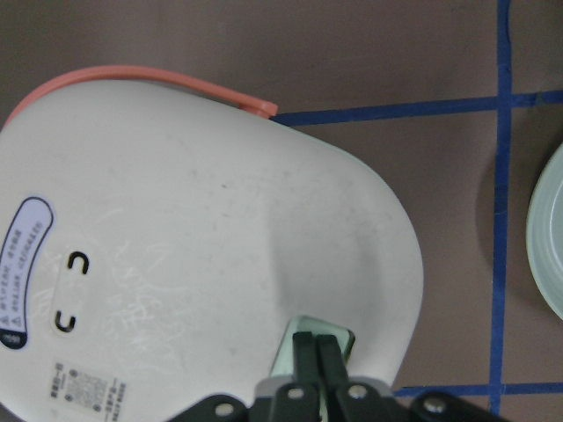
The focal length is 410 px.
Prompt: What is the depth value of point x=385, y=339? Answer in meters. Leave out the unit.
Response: 0.155

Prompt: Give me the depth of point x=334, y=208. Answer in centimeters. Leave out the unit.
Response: 14.7

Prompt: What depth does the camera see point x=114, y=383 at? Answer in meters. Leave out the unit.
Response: 0.160

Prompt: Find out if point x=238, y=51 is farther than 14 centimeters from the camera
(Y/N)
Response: Y

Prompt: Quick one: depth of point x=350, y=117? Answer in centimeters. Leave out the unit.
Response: 31.2

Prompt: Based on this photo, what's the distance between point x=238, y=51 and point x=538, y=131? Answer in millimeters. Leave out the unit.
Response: 233

